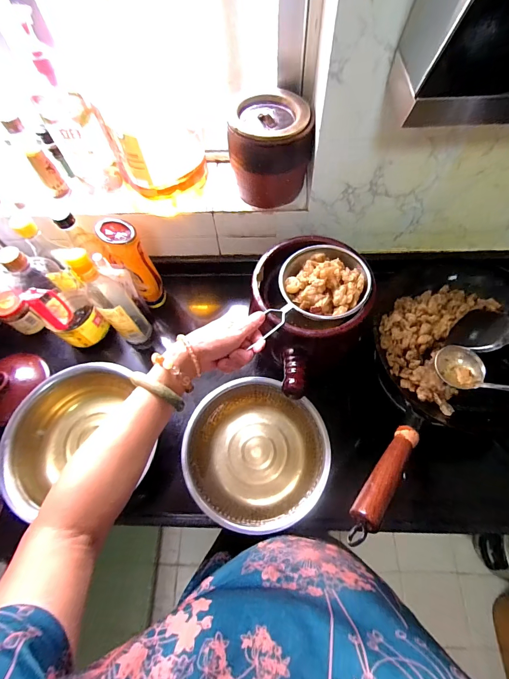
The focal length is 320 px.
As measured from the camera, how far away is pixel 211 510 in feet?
1.626

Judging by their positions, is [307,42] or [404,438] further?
[307,42]

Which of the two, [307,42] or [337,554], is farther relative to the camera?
[307,42]

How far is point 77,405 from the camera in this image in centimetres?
61.3

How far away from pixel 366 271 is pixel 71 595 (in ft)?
1.679

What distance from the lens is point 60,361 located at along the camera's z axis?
69.0 centimetres

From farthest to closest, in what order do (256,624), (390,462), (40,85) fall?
(40,85), (390,462), (256,624)

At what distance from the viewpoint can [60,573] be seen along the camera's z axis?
263 millimetres

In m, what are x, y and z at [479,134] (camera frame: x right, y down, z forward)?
(0.346, -0.316, 0.491)

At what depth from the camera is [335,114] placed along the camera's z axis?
0.461m

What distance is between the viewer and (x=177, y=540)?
1338 mm

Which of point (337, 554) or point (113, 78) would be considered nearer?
point (337, 554)

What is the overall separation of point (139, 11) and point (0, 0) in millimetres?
200

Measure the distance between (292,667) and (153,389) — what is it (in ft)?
0.869

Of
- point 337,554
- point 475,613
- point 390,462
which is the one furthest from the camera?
point 475,613

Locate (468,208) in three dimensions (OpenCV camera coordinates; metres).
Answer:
(0.424, -0.259, 0.633)

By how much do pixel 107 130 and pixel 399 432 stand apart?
62.6 centimetres

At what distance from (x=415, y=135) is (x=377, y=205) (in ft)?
0.448

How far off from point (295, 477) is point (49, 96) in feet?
2.442

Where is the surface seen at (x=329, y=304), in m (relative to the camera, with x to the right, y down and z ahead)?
(0.116, -0.054, 0.496)

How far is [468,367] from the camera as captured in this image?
19.94 inches

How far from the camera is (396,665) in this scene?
0.205m

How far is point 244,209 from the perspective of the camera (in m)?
0.630
